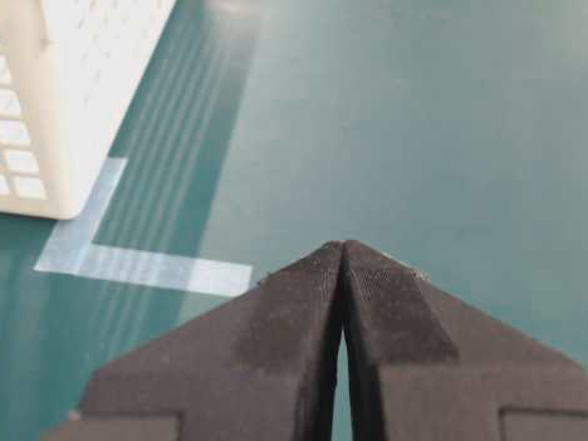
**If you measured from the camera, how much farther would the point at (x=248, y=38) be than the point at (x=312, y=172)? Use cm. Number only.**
7.8

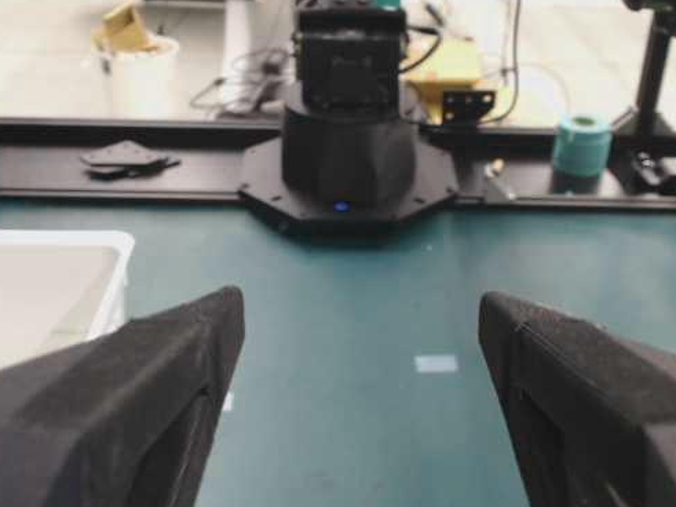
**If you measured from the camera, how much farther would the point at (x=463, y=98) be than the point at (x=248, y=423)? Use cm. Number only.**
40.6

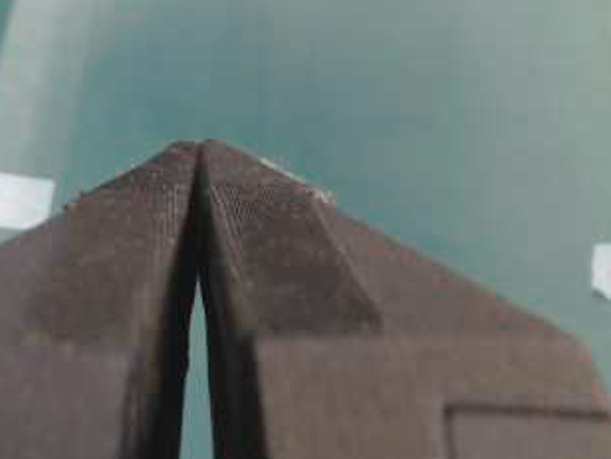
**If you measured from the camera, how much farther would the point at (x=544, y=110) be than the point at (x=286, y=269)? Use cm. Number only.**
27.9

